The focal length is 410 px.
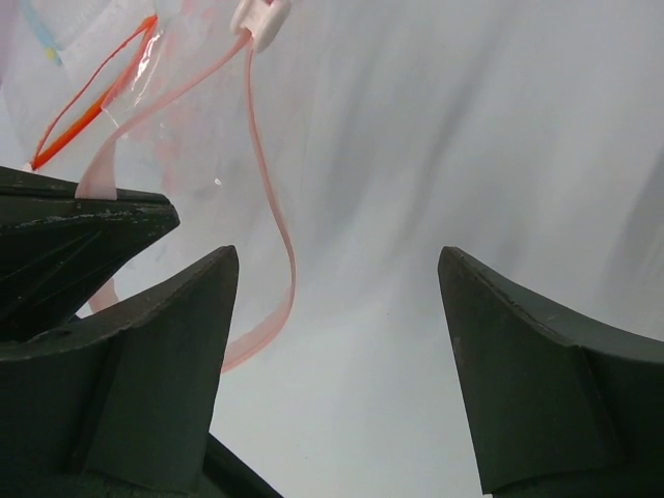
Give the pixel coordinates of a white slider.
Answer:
(259,20)

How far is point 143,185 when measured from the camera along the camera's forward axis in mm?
410

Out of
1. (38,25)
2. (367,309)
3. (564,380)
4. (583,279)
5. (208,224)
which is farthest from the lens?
(38,25)

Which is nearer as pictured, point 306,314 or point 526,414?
point 526,414

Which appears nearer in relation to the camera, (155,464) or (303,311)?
(155,464)

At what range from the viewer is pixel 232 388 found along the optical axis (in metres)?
0.35

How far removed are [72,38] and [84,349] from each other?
556 millimetres

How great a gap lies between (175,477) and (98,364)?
5.1 centimetres

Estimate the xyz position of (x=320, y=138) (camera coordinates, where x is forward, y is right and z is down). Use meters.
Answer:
(0.320, -0.013, -0.089)

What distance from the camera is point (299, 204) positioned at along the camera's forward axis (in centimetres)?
32.6

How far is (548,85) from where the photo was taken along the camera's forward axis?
250mm

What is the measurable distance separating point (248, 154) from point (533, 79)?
22.5cm

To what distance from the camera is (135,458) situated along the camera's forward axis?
0.264 ft

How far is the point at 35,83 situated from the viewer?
1.663ft

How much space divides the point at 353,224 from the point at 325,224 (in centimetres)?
2.4

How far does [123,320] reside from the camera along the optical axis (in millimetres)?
81

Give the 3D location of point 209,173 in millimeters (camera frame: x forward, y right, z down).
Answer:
(371, -117, -71)

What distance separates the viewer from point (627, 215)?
22.8 centimetres
